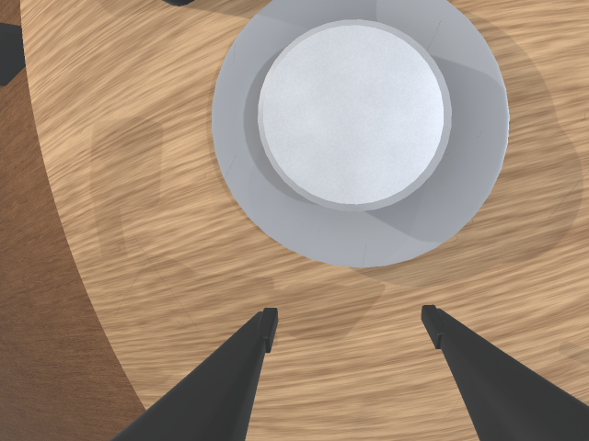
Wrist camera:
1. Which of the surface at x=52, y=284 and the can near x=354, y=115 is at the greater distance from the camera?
surface at x=52, y=284
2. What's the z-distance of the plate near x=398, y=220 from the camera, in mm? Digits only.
182
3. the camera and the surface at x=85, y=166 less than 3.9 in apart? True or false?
False
